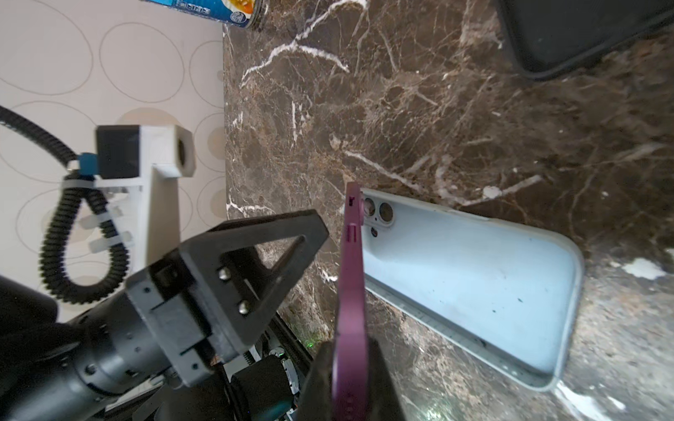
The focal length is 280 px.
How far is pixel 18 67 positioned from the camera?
36.1cm

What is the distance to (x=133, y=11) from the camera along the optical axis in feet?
1.326

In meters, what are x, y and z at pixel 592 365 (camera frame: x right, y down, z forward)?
(0.115, 0.065, 0.123)

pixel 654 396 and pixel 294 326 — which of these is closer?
pixel 654 396

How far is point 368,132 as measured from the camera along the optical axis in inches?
8.33

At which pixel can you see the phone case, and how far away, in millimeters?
(470, 284), 163 millimeters

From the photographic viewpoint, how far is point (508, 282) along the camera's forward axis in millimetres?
145

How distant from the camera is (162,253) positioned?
0.187m

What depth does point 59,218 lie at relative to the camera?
0.169 metres

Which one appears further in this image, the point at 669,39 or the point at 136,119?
the point at 136,119

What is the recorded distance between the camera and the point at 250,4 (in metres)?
0.311

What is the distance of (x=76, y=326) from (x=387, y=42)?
25.4cm

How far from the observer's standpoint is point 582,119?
4.41 inches

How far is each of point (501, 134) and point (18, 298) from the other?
0.260 meters

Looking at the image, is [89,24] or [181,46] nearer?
[89,24]

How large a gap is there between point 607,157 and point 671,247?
0.037m

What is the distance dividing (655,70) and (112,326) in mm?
278

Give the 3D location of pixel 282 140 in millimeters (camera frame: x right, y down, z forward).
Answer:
(-61, -75, 319)
